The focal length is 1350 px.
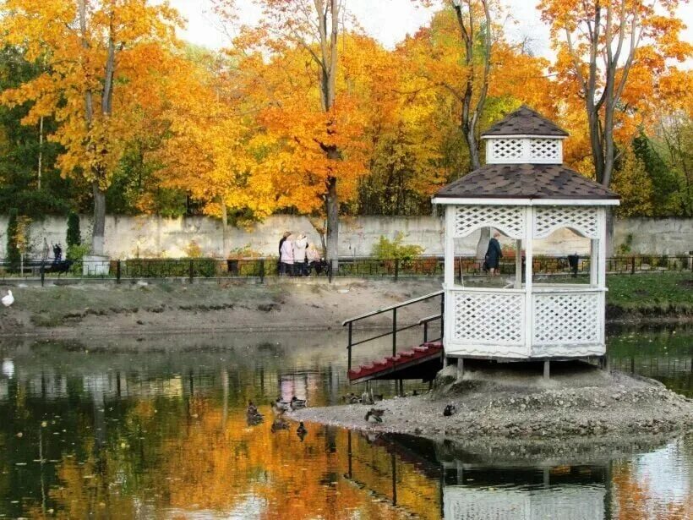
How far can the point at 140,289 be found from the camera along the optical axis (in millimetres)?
42125

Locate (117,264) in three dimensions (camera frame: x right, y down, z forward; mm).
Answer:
(-7340, 136, 43219)

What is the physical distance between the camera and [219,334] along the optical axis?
4059cm

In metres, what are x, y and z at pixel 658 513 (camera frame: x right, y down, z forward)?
(3.86, 3.13, 16.62)

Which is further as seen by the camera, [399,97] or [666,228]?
[666,228]

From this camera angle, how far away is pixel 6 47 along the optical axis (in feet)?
181

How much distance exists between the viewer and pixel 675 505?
56.1 ft

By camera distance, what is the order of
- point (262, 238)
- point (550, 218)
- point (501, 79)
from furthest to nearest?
point (262, 238)
point (501, 79)
point (550, 218)

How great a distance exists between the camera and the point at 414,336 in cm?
3972

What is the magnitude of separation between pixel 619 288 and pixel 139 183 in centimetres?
2190

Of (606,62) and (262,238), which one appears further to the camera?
(262,238)

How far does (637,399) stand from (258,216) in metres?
29.3

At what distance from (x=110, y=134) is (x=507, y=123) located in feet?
79.0

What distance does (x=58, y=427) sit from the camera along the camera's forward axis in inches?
940

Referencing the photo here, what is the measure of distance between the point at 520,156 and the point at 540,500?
7.93m

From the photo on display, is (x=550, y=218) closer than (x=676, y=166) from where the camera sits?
Yes

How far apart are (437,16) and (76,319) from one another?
25310mm

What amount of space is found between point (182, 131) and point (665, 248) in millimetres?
23605

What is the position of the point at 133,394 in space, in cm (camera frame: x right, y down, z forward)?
(-442, 279, 2791)

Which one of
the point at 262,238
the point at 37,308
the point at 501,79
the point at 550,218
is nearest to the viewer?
the point at 550,218

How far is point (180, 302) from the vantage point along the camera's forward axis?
41.8 metres

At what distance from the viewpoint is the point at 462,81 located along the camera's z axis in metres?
48.1

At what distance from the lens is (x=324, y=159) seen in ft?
151
